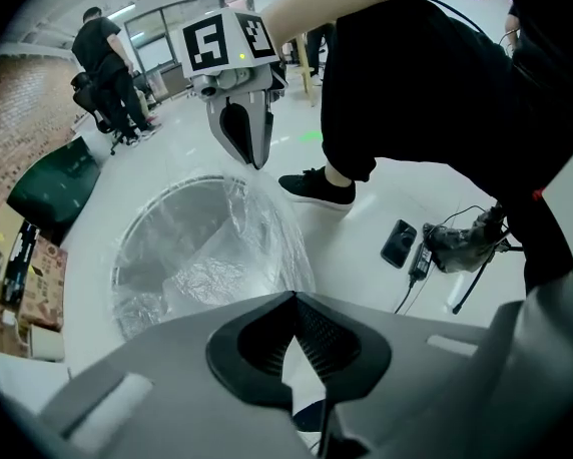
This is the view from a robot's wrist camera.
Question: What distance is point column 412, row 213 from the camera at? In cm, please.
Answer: Looks like 46.8 cm.

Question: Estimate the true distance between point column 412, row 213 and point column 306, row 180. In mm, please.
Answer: roughly 424 mm

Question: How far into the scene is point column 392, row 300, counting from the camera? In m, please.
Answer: Its depth is about 0.352 m.

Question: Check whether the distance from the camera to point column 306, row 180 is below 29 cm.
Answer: Nope.

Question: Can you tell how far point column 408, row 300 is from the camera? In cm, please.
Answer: 34.2 cm, roughly.

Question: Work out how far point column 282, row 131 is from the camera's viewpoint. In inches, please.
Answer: Its depth is about 31.5 in.

